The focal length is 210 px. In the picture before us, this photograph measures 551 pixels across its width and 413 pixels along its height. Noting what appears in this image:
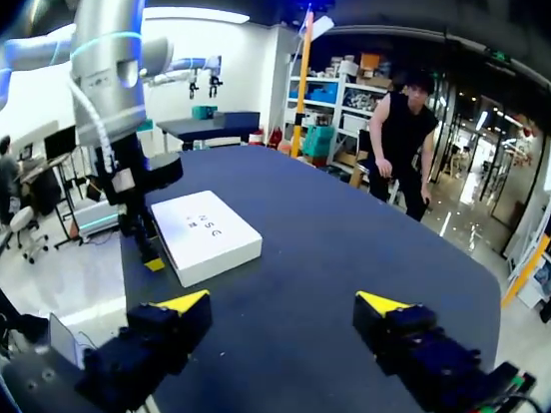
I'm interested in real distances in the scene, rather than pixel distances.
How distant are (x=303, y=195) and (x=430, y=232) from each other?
391mm

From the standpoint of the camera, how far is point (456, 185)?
154.47 inches

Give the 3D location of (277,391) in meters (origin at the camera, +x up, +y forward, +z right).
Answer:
(-0.197, 0.158, 0.001)

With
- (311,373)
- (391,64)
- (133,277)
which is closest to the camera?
(311,373)

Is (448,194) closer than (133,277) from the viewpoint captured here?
No

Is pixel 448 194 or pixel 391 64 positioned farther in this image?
pixel 448 194

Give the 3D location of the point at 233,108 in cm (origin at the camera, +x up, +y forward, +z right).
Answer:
(174.0, 335.8, -75.2)

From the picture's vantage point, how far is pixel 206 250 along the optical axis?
0.289m

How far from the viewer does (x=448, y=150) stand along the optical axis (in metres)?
3.406

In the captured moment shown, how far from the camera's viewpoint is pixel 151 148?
246.7 cm

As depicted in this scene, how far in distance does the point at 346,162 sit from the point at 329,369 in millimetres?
3057

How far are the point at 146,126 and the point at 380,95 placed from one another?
317.8cm

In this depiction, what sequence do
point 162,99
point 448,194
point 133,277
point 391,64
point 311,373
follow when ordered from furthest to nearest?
point 448,194, point 162,99, point 391,64, point 133,277, point 311,373

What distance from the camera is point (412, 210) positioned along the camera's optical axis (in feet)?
4.305

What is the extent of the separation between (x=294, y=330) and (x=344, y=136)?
10.302 ft

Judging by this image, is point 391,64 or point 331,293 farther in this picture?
point 391,64

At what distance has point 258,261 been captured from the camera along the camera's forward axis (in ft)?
1.108

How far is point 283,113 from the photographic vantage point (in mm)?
3650

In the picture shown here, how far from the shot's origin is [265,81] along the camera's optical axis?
337.1 cm

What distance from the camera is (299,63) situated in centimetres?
324.7

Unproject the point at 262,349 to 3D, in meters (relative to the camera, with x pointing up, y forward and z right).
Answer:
(-0.168, 0.204, -0.017)

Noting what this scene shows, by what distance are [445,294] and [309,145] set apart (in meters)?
2.809

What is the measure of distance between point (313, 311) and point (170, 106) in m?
3.270
